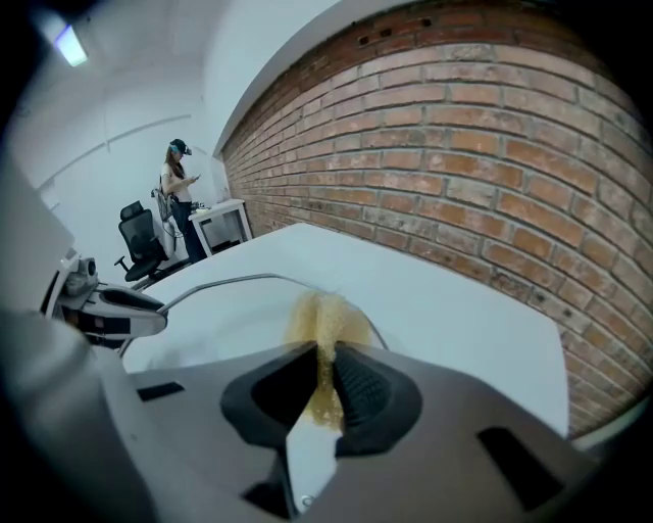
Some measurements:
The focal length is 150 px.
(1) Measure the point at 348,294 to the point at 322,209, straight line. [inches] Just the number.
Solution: 19.4
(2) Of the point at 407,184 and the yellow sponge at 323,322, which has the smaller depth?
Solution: yellow sponge at 323,322
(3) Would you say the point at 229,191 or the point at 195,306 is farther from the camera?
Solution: point at 229,191
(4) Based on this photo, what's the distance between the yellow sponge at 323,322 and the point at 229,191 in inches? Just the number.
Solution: 97.7
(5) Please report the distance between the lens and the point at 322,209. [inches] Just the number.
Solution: 25.6
